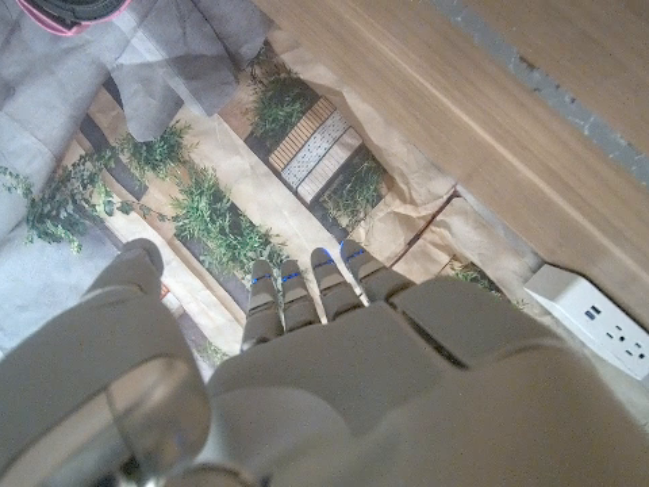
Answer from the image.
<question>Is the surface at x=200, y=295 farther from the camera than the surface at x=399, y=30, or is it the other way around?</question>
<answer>The surface at x=200, y=295.</answer>
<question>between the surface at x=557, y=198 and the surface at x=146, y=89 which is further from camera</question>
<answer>The surface at x=146, y=89.</answer>
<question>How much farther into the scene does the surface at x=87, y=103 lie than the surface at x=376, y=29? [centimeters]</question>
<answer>22.7 cm.</answer>
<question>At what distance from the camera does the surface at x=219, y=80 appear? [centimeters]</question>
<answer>45.1 cm.</answer>
